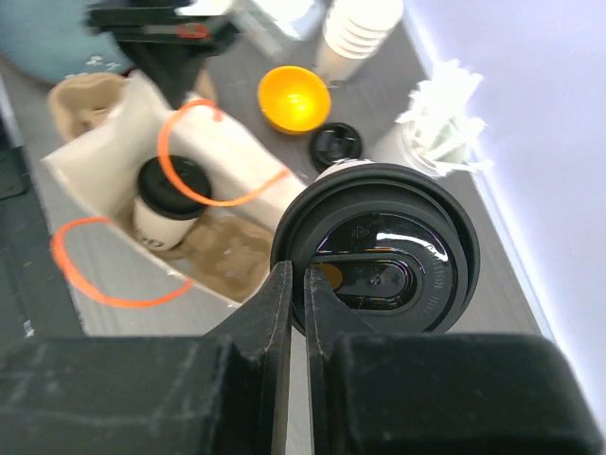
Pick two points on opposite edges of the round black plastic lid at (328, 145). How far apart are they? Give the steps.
Actual size ≈ 8.3 cm
Endpoints: (311, 152), (359, 134)
Size in the image = √((359 − 311)² + (152 − 134)²) = 51 px
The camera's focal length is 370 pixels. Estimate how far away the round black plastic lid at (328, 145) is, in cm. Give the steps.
Distance = focal length × actual size ÷ size in the image = 370 × 8.3 ÷ 51 = 60.2 cm
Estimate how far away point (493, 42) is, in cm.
63.1
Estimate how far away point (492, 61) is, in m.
0.645
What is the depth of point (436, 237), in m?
0.141
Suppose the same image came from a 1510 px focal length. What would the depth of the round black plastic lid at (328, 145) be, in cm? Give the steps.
Distance = focal length × actual size ÷ size in the image = 1510 × 8.3 ÷ 51 = 245.7 cm
